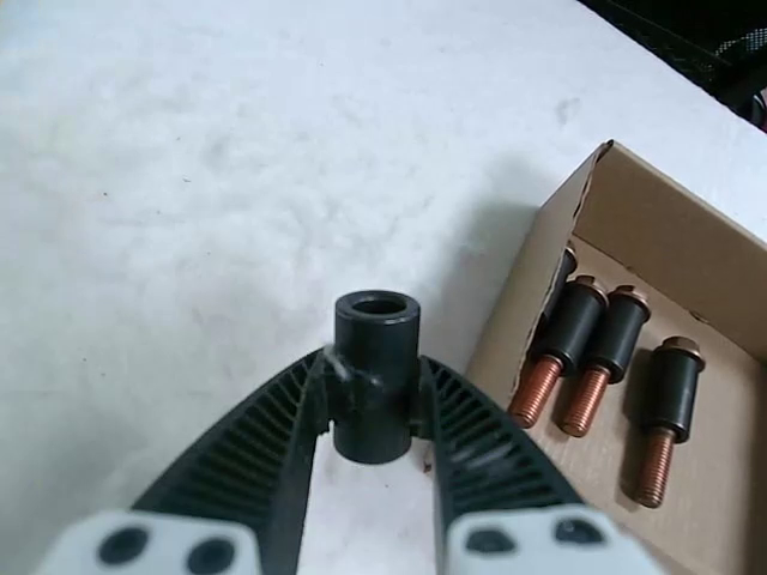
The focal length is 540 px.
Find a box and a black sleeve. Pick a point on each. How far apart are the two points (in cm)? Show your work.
Box: pixel (671, 234), depth ≈ 23.0 cm
Black sleeve: pixel (375, 347), depth ≈ 12.2 cm
Difference in the image plane ≈ 12.7 cm
Depth difference = 23.0 - 12.2 = 10.8 cm
Total distance = √(difference in the image plane² + depth difference²) = √(12.7² + 10.8²) = 16.7 cm
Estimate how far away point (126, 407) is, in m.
0.157
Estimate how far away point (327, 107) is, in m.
0.241
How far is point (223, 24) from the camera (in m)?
0.244
